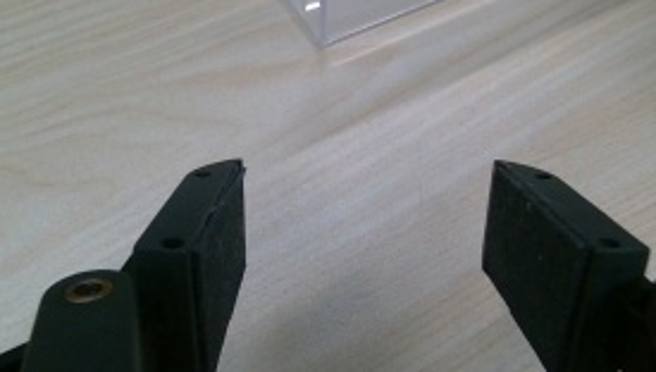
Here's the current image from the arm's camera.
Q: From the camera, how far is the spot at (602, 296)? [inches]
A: 2.9 inches.
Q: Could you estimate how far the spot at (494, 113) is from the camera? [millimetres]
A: 161 millimetres.
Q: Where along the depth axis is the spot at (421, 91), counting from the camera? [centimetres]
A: 16.4 centimetres.
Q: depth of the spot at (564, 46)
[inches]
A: 6.9 inches.
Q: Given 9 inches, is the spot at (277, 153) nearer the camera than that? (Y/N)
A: Y.
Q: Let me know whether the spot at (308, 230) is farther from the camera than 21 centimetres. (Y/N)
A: N.
